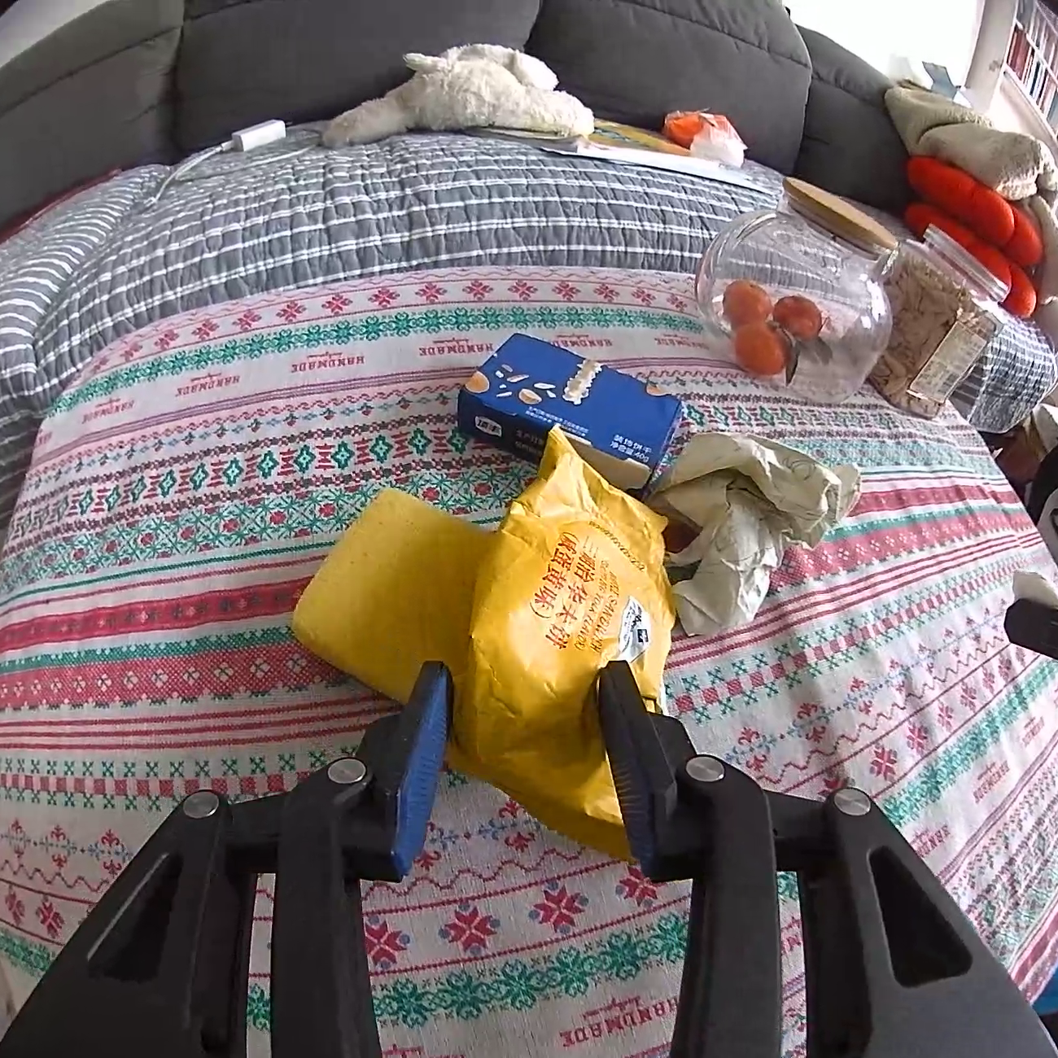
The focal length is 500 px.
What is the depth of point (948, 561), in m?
0.231
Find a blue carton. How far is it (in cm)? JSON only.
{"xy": [572, 407], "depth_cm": 21.3}
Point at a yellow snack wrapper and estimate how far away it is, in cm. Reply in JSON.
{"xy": [568, 627], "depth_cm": 12.4}
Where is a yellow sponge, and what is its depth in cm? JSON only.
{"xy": [381, 586], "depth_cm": 14.7}
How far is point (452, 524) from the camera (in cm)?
16.1
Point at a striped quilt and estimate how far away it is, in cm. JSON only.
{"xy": [381, 212], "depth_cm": 28.6}
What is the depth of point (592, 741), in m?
0.115
